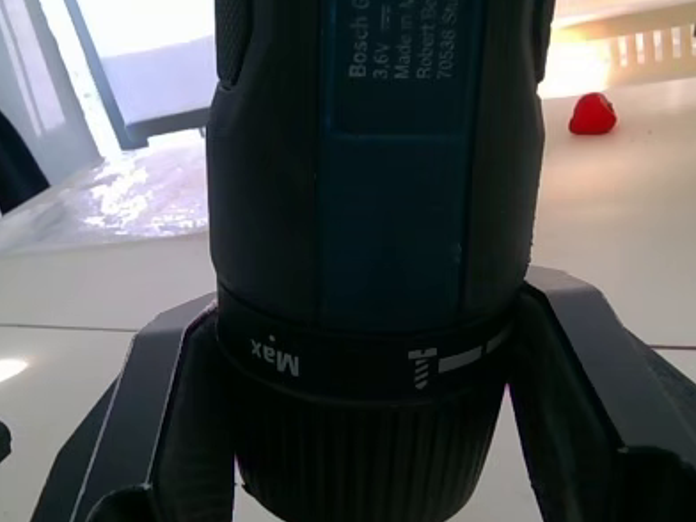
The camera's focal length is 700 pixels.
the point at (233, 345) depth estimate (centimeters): 8.1
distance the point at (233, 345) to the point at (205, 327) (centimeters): 0.6
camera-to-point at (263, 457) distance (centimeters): 8.6
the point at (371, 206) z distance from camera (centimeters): 6.9
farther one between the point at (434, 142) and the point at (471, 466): point at (471, 466)
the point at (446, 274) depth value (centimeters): 7.2
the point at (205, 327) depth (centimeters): 8.5
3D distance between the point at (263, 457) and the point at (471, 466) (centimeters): 2.7
